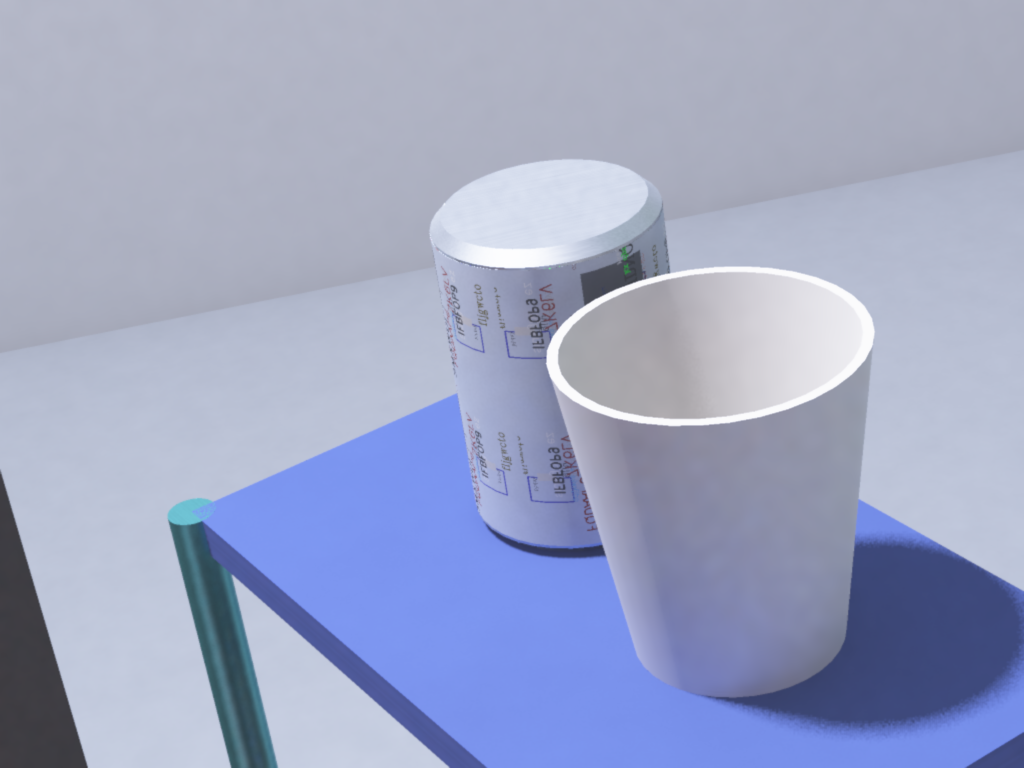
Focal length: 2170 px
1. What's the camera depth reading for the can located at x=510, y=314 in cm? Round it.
66
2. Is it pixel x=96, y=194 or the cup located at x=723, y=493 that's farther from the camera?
pixel x=96, y=194
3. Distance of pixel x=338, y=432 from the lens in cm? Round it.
390
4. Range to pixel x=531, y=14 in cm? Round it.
423
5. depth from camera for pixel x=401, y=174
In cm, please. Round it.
434
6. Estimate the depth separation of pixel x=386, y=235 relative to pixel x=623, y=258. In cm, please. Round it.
374
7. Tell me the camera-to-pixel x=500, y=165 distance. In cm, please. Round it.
437
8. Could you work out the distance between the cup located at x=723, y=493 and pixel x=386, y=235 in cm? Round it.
384
